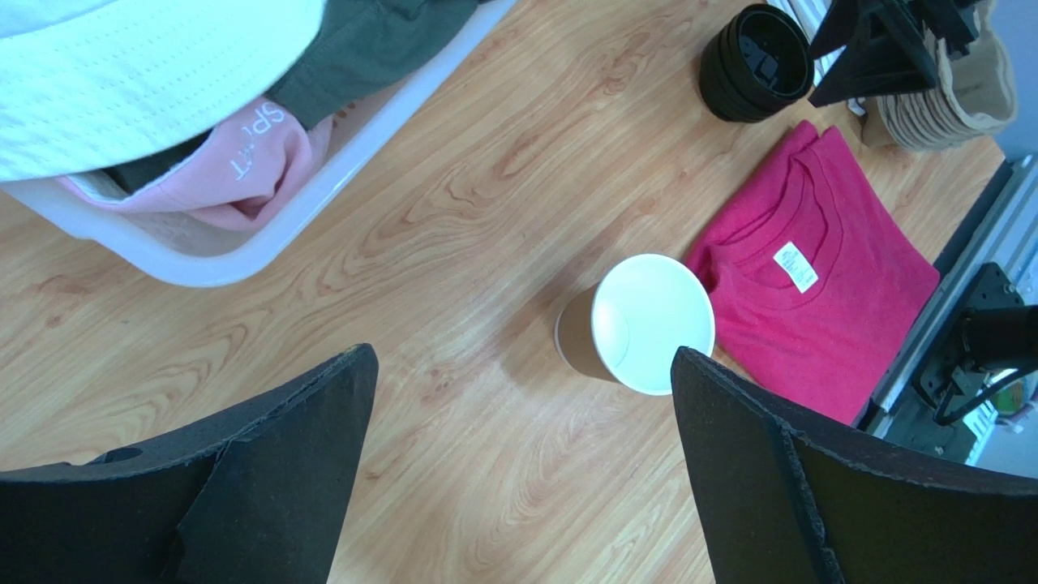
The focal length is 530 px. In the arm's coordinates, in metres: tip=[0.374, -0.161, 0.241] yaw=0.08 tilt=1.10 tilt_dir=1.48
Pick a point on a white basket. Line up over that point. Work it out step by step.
White basket: pixel (192, 254)
Spot straight below the gripper: (421, 386)
Gap right in the picture ≈ -0.120 m
Gap up in the picture ≈ 0.055 m
Picture right, in the arm's axes = (cos(yaw), sin(yaw)) = (cos(0.08), sin(0.08)) = (0.997, 0.080)
Picture up, in the arm's axes = (-sin(yaw), cos(yaw)) = (-0.080, 0.997)
Move = gap right × picture right + gap up × picture up = -0.120 × (0.997, 0.080) + 0.055 × (-0.080, 0.997) = (-0.124, 0.045) m
Target = tip + move = (0.374, -0.161) + (-0.124, 0.045) = (0.250, -0.116) m
Length of the move = √((-0.124)² + 0.045²) = 0.132 m
Already lined up (within 0.02 m)? 0.132 ≥ 0.02, so no
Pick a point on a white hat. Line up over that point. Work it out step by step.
White hat: pixel (127, 71)
Spot straight below the gripper: (421, 386)
Gap right in the picture ≈ -0.138 m
Gap up in the picture ≈ 0.114 m
Picture right, in the arm's axes = (cos(yaw), sin(yaw)) = (cos(0.08), sin(0.08)) = (0.997, 0.080)
Picture up, in the arm's axes = (-sin(yaw), cos(yaw)) = (-0.080, 0.997)
Move = gap right × picture right + gap up × picture up = -0.138 × (0.997, 0.080) + 0.114 × (-0.080, 0.997) = (-0.147, 0.103) m
Target = tip + move = (0.374, -0.161) + (-0.147, 0.103) = (0.227, -0.058) m
Length of the move = √((-0.147)² + 0.103²) = 0.179 m
Already lined up (within 0.02 m)? 0.179 ≥ 0.02, so no
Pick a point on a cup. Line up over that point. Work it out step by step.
Cup: pixel (639, 317)
Spot straight below the gripper: (421, 386)
Gap right in the picture ≈ 0.150 m
Gap up in the picture ≈ 0.052 m
Picture right, in the arm's axes = (cos(yaw), sin(yaw)) = (cos(0.08), sin(0.08)) = (0.997, 0.080)
Picture up, in the arm's axes = (-sin(yaw), cos(yaw)) = (-0.080, 0.997)
Move = gap right × picture right + gap up × picture up = 0.150 × (0.997, 0.080) + 0.052 × (-0.080, 0.997) = (0.145, 0.064) m
Target = tip + move = (0.374, -0.161) + (0.145, 0.064) = (0.519, -0.097) m
Length of the move = √(0.145² + 0.064²) = 0.158 m
Already lined up (within 0.02 m)? 0.158 ≥ 0.02, so no
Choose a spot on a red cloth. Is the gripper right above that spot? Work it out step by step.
Red cloth: pixel (816, 339)
Spot straight below the gripper: (421, 386)
Gap right in the picture ≈ 0.346 m
Gap up in the picture ≈ 0.048 m
Picture right, in the arm's axes = (cos(yaw), sin(yaw)) = (cos(0.08), sin(0.08)) = (0.997, 0.080)
Picture up, in the arm's axes = (-sin(yaw), cos(yaw)) = (-0.080, 0.997)
Move = gap right × picture right + gap up × picture up = 0.346 × (0.997, 0.080) + 0.048 × (-0.080, 0.997) = (0.341, 0.076) m
Target = tip + move = (0.374, -0.161) + (0.341, 0.076) = (0.715, -0.085) m
Length of the move = √(0.341² + 0.076²) = 0.349 m
Lined up (within 0.02 m)? 0.349 ≥ 0.02, so no
